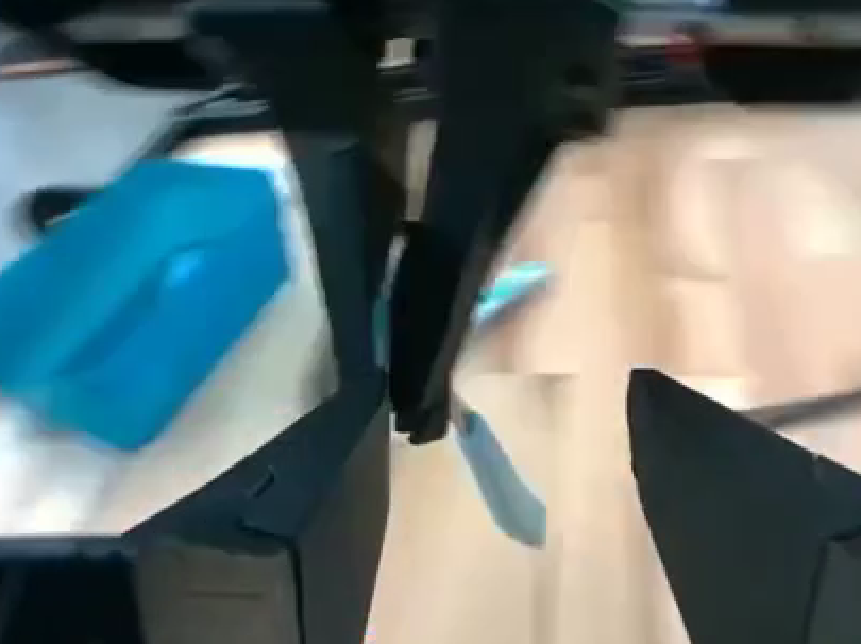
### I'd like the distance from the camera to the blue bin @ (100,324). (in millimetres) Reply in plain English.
That's 451mm.

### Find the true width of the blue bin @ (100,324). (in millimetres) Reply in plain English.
176mm or so.

